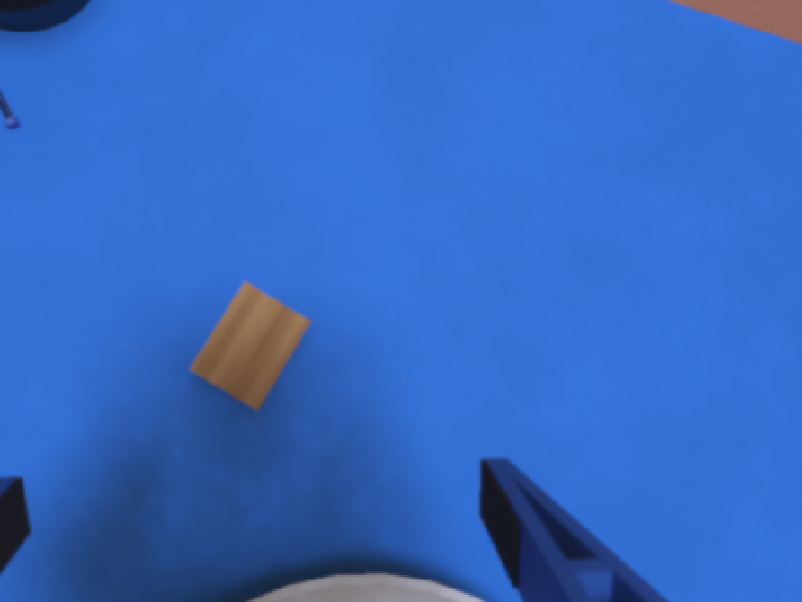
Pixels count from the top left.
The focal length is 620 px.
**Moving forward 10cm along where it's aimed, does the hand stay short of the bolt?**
yes

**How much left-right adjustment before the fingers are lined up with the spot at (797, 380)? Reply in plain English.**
Laterally, the spot at (797, 380) lies away from the gripper tips by 21.0cm right.

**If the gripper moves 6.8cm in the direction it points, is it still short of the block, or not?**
yes

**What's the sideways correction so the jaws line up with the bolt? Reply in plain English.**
Laterally, the bolt lies away from the gripper tips by 10.3cm left.

